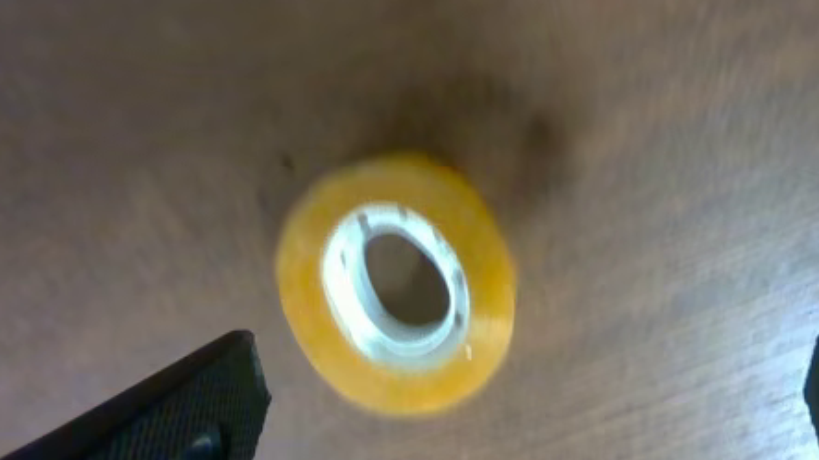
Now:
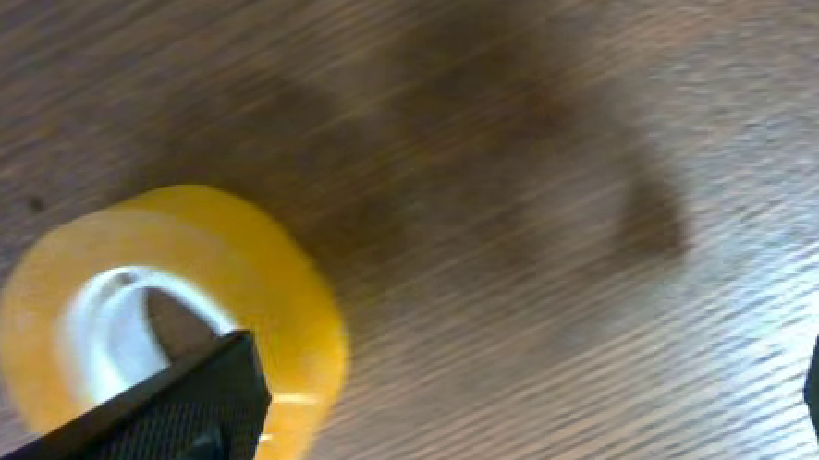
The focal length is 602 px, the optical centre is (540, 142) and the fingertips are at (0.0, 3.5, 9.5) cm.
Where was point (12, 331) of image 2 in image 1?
[290, 252]
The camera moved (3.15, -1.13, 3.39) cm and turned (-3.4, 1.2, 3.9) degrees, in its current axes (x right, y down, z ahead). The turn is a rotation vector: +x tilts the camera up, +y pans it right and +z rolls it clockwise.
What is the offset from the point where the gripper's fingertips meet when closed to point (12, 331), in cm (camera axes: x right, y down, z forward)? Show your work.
Match in image 1: (290, 252)
Lens distortion: small
With the camera's turn undone = (290, 252) rotated by (3.4, -1.2, -3.9) degrees = (285, 233)
Disparity in x = 285 - 12 = 273 px
Pixels from centre = 285 - 540 = -255 px
Depth = (focal length * move right - pixels from centre * move ahead) / disparity = (602 * 3.15 - (-255) * 3.39) / 273 = (1896.3 - (-864.45)) / 273 = 2760.75 / 273 = 10.1 cm
Right of the camera = (x - centre x) * depth / focal length = (12 - 540) * 10.1 / 602 = -8.9 cm
Down from the camera = (y - centre y) * depth / focal length = (331 - 142) * 10.1 / 602 = 3.2 cm
From the fingertips = (right, down, depth) - fingertips = (-8.9, 3.2, 10.1) - (0.0, 3.5, 9.5) = (-8.9, -0.3, 0.6) cm
If I closed now, would that point be between the fingertips? no
